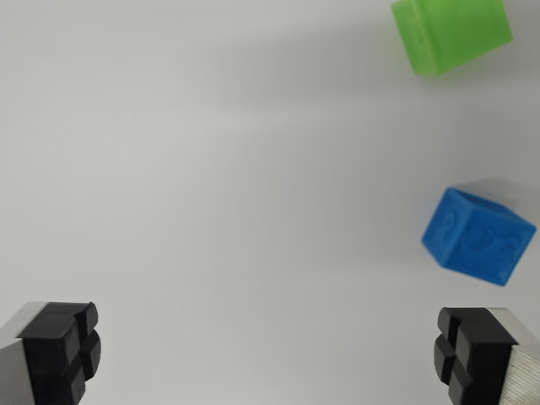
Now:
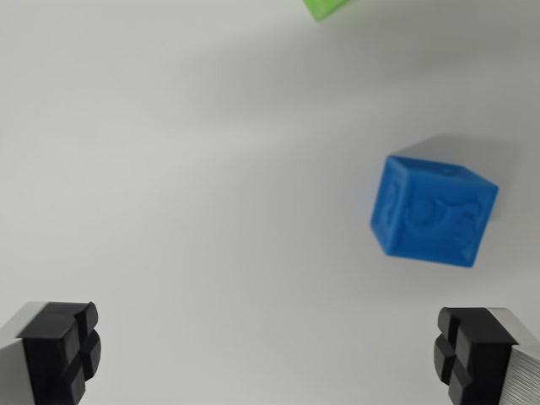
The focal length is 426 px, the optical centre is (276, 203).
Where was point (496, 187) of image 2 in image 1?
[534, 228]
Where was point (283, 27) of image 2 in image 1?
[387, 74]
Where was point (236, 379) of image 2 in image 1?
[284, 351]
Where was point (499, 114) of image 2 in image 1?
out of view
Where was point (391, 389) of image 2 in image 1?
[410, 378]
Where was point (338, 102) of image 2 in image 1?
[417, 139]
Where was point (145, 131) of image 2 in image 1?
[257, 137]
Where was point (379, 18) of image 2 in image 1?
[462, 80]
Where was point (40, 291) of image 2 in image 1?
[138, 253]
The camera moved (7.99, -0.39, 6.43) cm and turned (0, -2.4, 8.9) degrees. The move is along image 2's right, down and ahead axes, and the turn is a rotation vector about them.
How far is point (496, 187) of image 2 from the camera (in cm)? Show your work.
Same point in image 1: (534, 228)
Lens distortion: small
With the camera's turn undone = (534, 228) rotated by (0, 2.4, -8.9) degrees = (560, 186)
Parallax in x = 560 - 496 = 64 px
Pixels from centre = 560 - 276 = 284 px
Depth = (focal length * move right - pixels from centre * move ahead) / parallax = (426 * 7.99 - 284 * 6.43) / 64 = (3403.74 - 1826.12) / 64 = 1577.62 / 64 = 24.7 cm
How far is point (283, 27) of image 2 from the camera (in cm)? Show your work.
Same point in image 1: (387, 74)
Lens distortion: small
With the camera's turn undone = (387, 74) rotated by (0, 2.4, -8.9) degrees = (385, 55)
Parallax in x = 385 - 283 = 102 px
Pixels from centre = 385 - 276 = 109 px
Depth = (focal length * move right - pixels from centre * move ahead) / parallax = (426 * 7.99 - 109 * 6.43) / 102 = (3403.74 - 700.87) / 102 = 2702.87 / 102 = 26.5 cm
